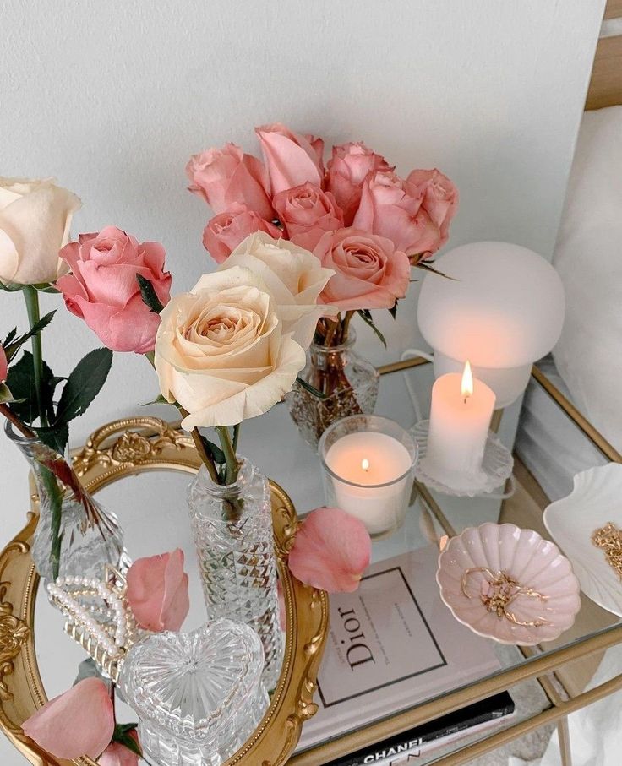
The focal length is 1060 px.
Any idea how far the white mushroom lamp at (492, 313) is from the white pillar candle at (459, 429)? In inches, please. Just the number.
3.9
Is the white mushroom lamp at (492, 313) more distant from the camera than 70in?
Nope
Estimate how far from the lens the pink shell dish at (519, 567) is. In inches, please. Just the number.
32.9
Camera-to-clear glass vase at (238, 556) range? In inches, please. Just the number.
29.7
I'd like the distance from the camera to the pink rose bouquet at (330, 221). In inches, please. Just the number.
29.9
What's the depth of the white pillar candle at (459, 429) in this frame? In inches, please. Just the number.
34.4
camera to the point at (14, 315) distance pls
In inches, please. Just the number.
32.9
